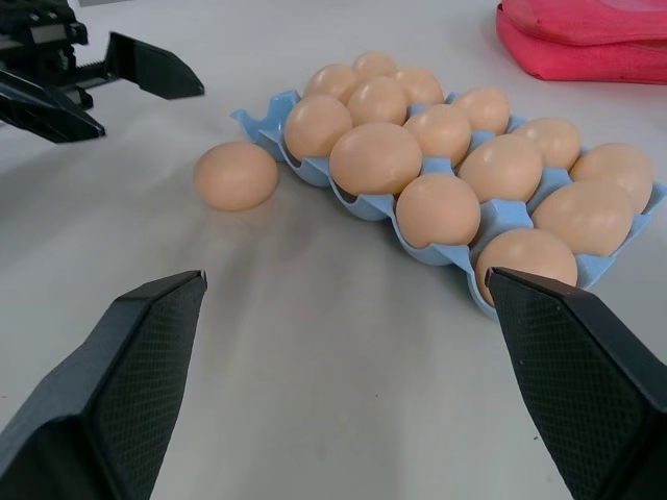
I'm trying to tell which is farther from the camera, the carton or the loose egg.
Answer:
the carton
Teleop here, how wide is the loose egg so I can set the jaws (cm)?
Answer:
5.1 centimetres
